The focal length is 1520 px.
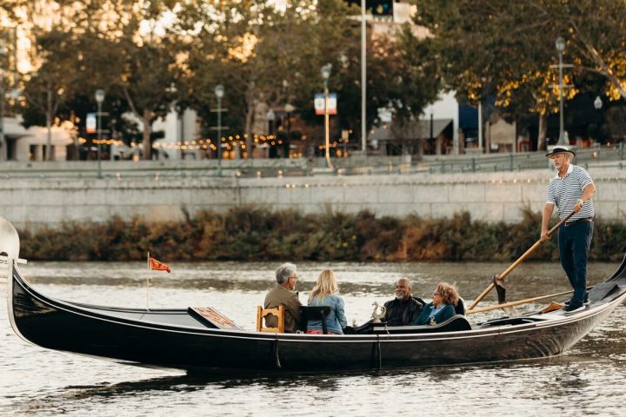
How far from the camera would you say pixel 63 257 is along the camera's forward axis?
63.7 meters

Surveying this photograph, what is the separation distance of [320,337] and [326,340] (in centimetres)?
15

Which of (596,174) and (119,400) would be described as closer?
(119,400)

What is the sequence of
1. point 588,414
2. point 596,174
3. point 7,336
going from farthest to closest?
point 596,174 → point 7,336 → point 588,414

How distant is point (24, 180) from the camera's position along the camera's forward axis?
67.0 metres

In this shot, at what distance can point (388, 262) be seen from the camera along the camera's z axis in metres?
58.2

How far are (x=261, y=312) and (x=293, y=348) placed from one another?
2.44ft

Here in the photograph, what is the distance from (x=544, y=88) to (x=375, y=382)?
173 feet

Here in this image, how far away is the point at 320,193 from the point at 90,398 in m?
40.4

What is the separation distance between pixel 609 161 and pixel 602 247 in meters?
6.13

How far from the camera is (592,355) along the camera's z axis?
87.6 ft

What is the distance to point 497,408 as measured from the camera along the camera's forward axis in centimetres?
2147

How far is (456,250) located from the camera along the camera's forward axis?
192 feet

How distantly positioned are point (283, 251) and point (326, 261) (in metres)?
1.84

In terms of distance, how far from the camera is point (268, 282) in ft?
157

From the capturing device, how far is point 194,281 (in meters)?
48.8

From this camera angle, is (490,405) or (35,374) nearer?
(490,405)

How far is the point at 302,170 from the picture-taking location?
2574 inches

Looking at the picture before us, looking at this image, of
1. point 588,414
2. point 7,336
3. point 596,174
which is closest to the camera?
point 588,414

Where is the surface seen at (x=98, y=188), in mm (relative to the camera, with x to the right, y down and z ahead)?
(-9248, -844, 65750)

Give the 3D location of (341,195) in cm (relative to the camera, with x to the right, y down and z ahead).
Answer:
(116, -55, 6262)

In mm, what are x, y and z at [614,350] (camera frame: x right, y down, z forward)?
(5422, 2558, 27422)

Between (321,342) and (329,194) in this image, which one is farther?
(329,194)
